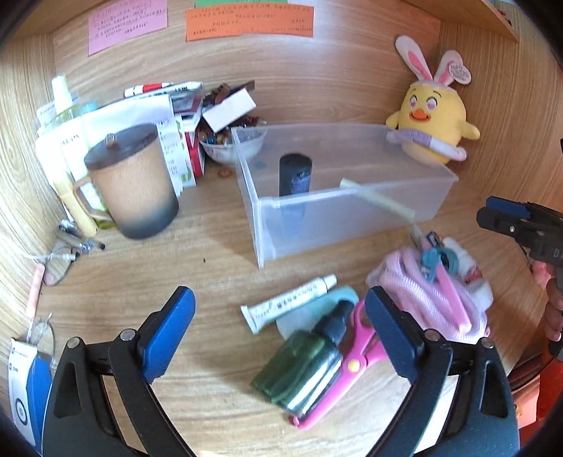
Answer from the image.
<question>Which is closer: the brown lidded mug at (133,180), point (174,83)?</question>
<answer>The brown lidded mug at (133,180)</answer>
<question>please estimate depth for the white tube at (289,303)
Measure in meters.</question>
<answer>~0.170 meters</answer>
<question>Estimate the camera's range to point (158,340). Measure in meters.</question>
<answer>~0.066 meters</answer>
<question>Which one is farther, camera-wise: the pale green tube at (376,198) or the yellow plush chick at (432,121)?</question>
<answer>The yellow plush chick</answer>
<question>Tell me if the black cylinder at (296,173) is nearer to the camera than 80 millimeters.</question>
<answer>No</answer>
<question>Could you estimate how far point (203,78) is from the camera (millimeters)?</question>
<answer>~284 millimeters</answer>
